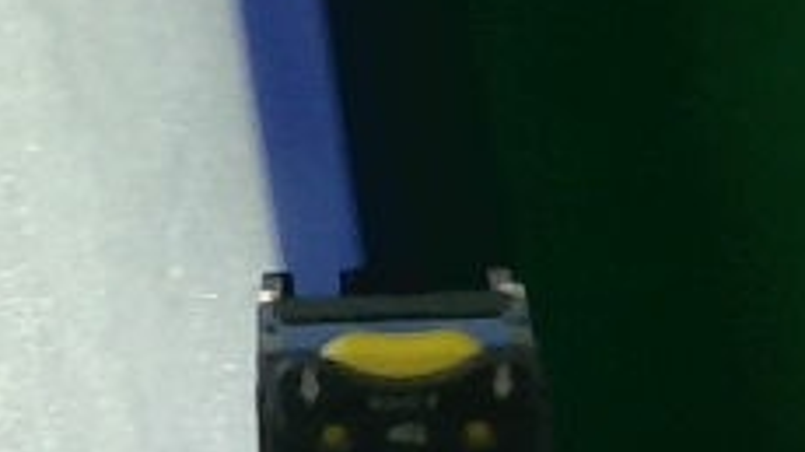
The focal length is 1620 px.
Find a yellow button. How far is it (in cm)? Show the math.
Location: (400, 359)
Endpoints: (323, 355), (477, 355)
Span in pixels = 477 − 323 = 154 px
Actual span ≈ 1.5 cm
Distance from the camera = focal length × actual span ÷ span in pixels = 1620 × 1.5 ÷ 154 = 15.8 cm
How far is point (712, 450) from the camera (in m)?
0.304
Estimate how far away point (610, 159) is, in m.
0.296
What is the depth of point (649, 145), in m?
0.295
